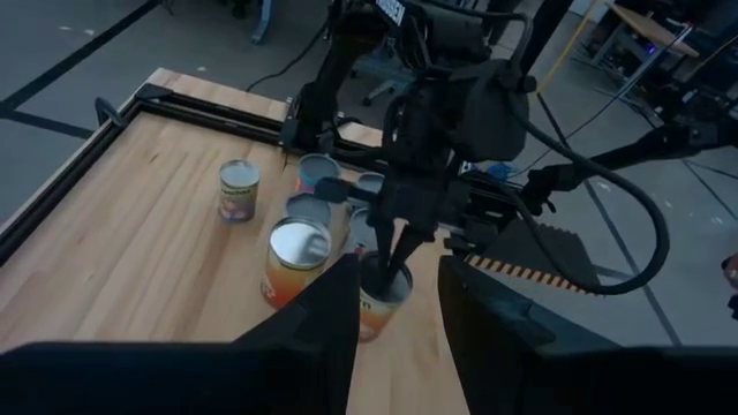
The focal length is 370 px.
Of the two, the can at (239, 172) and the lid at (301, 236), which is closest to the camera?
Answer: lid
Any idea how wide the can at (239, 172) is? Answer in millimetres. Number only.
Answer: 61
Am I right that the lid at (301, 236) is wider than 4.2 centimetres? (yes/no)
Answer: Yes
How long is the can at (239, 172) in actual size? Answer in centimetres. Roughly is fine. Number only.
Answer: 11
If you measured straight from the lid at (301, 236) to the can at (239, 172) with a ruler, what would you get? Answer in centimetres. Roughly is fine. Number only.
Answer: 30
